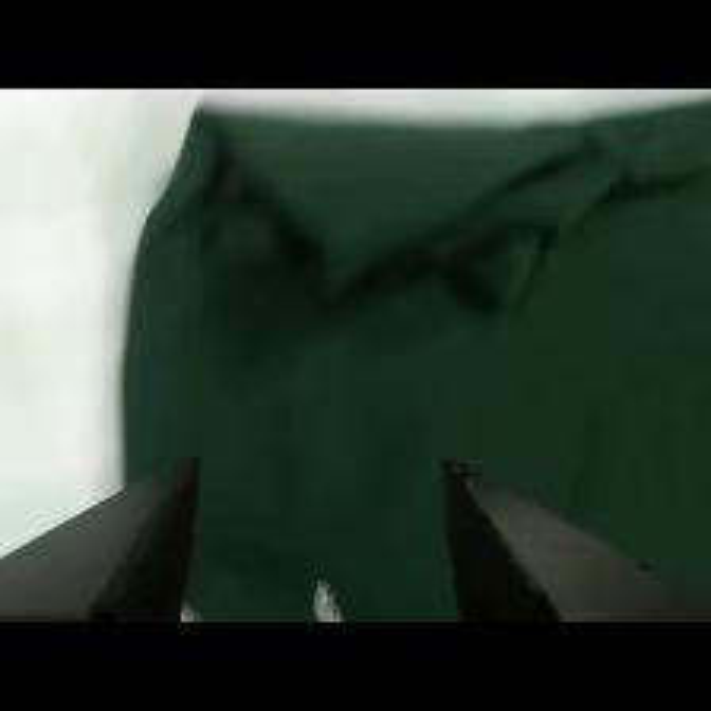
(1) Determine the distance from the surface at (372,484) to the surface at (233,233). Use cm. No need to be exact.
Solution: Just about 12cm.
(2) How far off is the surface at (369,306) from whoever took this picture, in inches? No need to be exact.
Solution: About 13in from the camera.
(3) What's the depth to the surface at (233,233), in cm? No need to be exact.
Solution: Estimated at 32cm.
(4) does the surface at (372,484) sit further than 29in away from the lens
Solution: no
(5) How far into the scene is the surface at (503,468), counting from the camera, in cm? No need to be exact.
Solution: About 34cm.
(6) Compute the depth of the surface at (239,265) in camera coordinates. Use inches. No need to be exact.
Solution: The depth is 13in.
